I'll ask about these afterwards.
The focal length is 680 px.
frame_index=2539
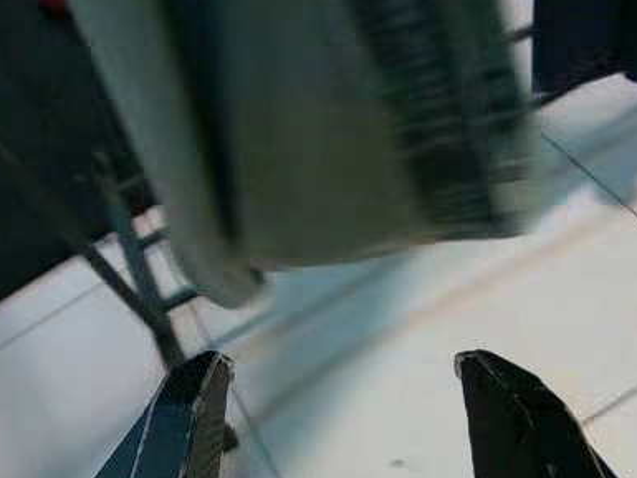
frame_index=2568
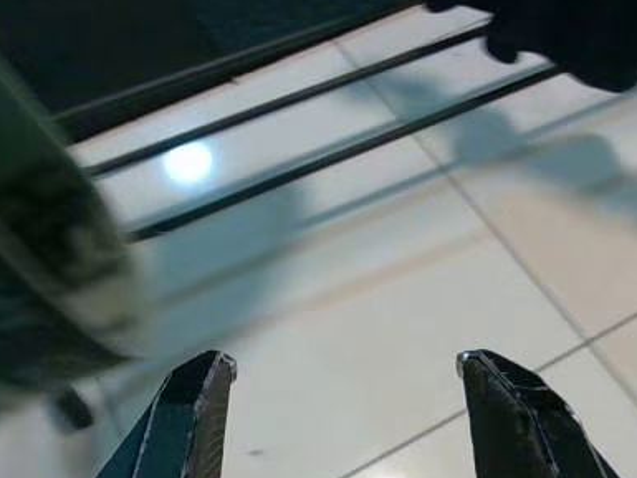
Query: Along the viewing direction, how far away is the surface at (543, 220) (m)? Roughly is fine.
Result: 0.87
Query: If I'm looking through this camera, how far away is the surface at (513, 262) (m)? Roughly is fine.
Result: 0.83
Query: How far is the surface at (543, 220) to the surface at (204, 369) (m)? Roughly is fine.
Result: 0.83
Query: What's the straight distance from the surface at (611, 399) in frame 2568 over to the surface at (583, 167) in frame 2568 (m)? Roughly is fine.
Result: 0.33
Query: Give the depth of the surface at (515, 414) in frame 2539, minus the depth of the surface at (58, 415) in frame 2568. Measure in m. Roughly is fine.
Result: -0.64
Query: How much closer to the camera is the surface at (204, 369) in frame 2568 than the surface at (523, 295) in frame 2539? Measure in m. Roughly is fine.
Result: 0.69
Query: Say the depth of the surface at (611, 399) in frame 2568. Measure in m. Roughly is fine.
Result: 0.74
